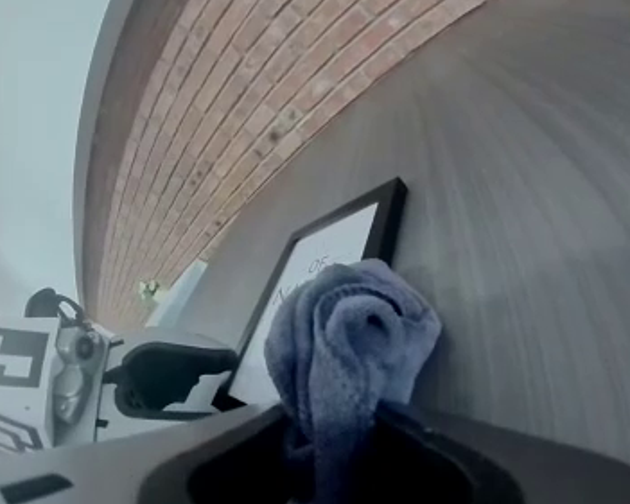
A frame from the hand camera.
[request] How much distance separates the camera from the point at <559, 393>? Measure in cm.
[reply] Its depth is about 6.4 centimetres.
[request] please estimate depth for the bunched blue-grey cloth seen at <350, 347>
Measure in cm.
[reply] It's about 10.0 centimetres away.
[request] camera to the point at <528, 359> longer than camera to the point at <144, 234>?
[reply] no
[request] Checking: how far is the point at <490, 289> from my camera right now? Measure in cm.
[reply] Close to 10.9 centimetres.
